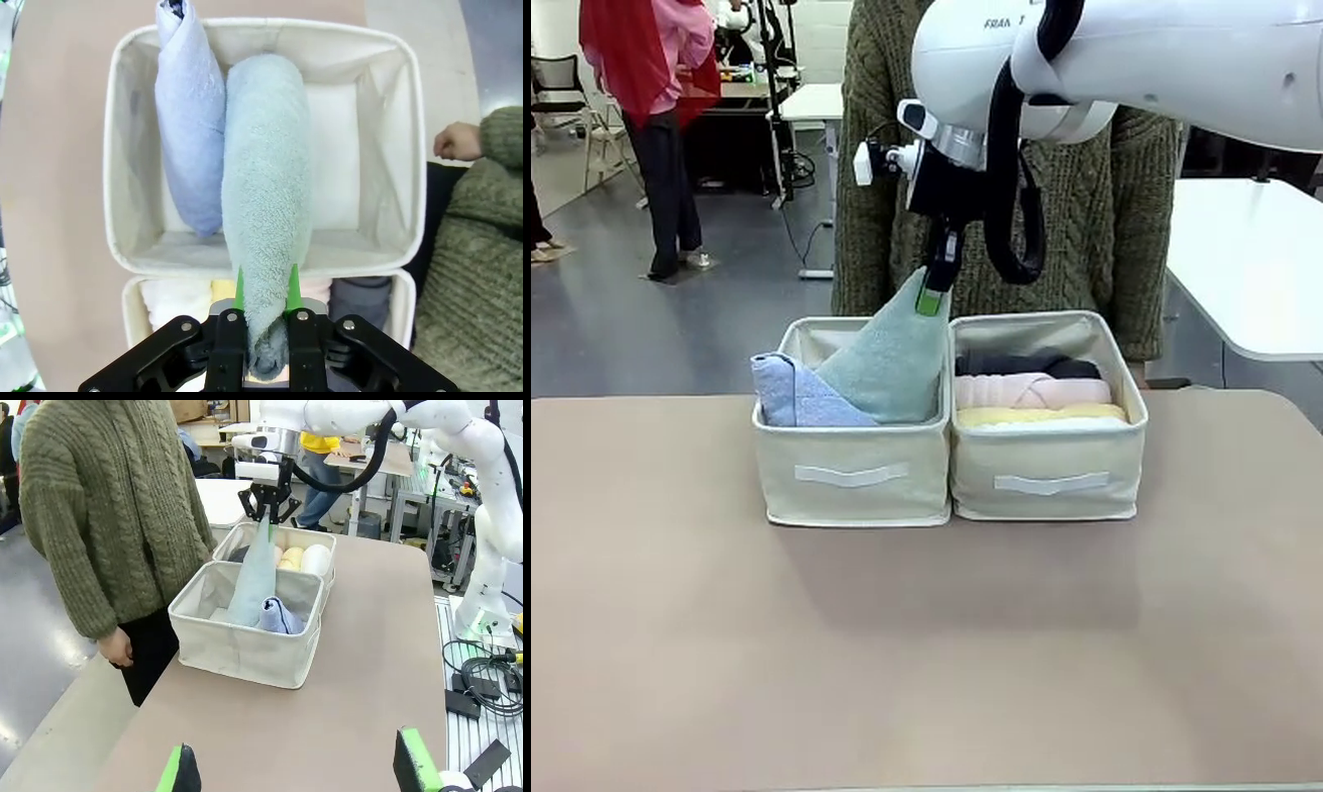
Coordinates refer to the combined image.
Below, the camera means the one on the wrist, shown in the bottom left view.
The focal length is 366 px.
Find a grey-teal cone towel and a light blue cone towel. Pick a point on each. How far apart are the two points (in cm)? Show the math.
Grey-teal cone towel: at (254, 575), depth ≈ 72.0 cm
Light blue cone towel: at (279, 614), depth ≈ 64.2 cm
Difference in the image plane ≈ 9.3 cm
Depth difference = 72.0 - 64.2 = 7.8 cm
Total distance = √(difference in the image plane² + depth difference²) = √(9.3² + 7.8²) = 12.1 cm
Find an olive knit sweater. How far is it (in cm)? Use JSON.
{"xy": [112, 505], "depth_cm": 69.4}
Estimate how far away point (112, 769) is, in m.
0.591
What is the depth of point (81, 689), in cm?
187.8
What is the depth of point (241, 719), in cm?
67.6
